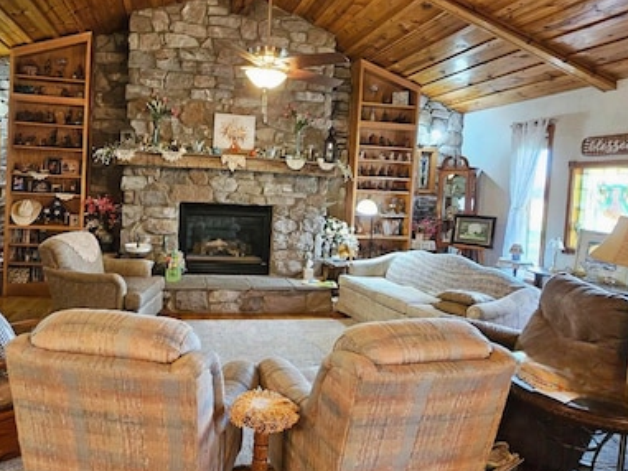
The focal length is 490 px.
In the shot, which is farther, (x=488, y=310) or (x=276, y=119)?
(x=276, y=119)

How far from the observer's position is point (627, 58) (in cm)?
482

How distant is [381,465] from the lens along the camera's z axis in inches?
72.0

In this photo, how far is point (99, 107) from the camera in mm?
5904

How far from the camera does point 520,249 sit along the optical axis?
19.7 ft

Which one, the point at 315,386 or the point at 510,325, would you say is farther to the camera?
the point at 510,325

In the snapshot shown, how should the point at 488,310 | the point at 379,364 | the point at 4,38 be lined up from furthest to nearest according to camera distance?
1. the point at 4,38
2. the point at 488,310
3. the point at 379,364

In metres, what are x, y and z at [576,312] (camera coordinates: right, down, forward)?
(1.33, 0.39, 2.78)

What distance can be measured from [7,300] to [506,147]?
21.3 feet

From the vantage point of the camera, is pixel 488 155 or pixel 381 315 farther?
pixel 488 155

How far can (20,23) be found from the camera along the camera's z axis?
4665 millimetres

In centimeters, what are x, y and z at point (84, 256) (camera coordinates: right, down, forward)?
(-223, 20, 447)

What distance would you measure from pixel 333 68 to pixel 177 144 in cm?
244

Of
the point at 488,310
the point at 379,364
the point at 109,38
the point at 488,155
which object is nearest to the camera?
the point at 379,364

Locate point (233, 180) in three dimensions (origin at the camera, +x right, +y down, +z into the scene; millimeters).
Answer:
(-1038, -705, 6001)

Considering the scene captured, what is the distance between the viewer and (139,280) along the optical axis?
473cm

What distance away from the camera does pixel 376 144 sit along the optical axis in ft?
22.7

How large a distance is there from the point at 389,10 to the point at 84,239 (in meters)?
3.99

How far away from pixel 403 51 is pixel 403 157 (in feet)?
5.00

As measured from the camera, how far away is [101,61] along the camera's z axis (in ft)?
19.2

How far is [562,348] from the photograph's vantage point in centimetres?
272

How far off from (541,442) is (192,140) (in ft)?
15.3

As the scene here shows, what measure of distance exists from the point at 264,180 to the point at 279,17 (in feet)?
6.92
